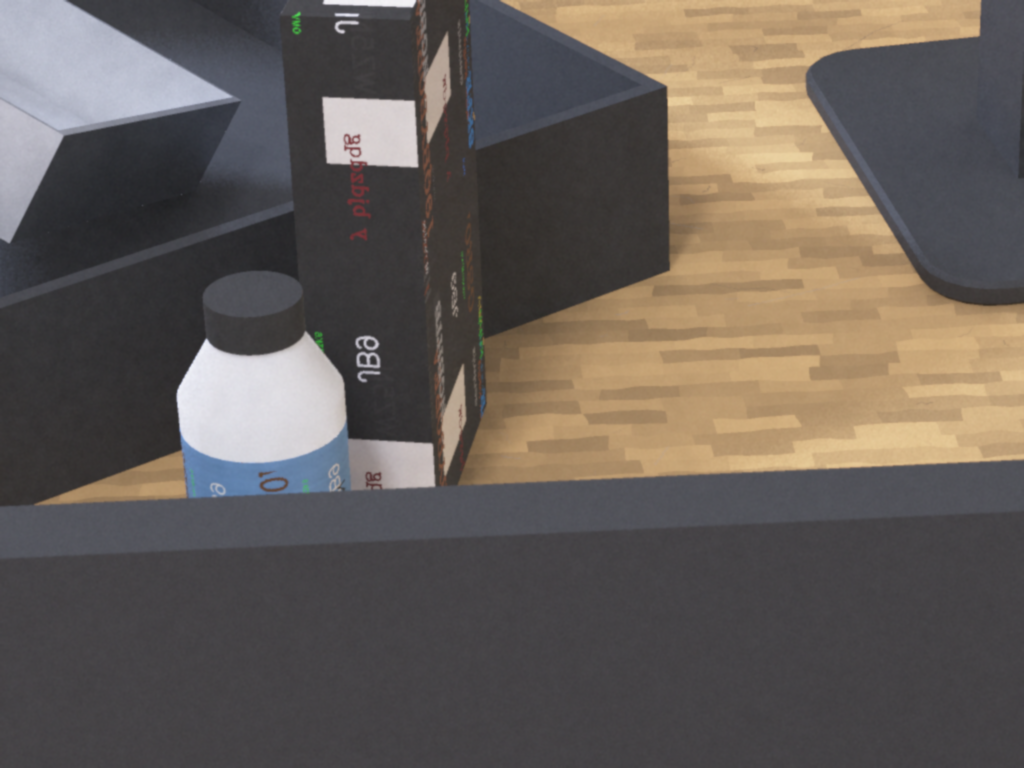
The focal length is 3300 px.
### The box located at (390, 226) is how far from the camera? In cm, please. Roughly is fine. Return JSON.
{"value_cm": 101}

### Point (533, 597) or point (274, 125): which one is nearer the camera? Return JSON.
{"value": "point (533, 597)"}

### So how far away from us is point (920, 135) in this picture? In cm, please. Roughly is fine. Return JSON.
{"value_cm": 130}

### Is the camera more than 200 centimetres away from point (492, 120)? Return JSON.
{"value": false}

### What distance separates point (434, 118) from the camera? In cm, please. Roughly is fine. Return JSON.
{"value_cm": 102}

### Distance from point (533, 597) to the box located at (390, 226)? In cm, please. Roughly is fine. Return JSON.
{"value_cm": 37}

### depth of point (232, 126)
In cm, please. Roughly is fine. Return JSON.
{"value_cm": 135}

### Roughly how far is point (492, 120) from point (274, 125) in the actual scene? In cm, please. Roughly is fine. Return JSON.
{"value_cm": 11}

